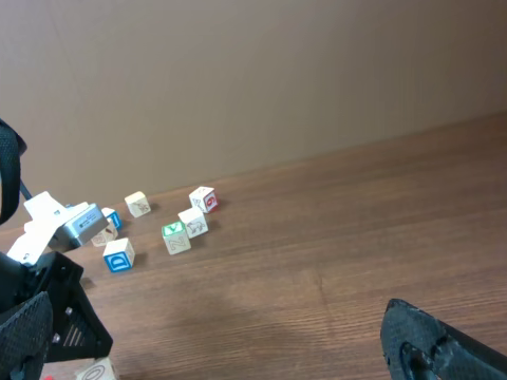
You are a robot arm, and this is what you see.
(1) The white cube located at column 191, row 216: how far in front of the fingers, along the direction the hand points?
Solution: 14 inches.
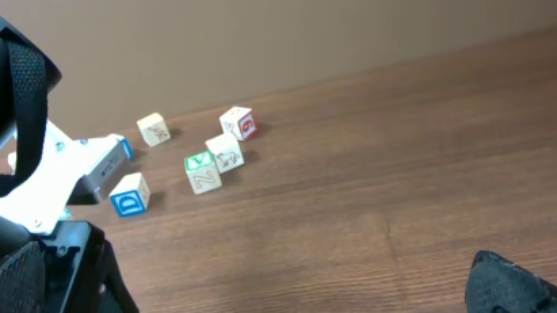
(2) The white cube located at column 225, row 149: how far in front of the fingers, along the direction the hand points?
Solution: 13 inches.
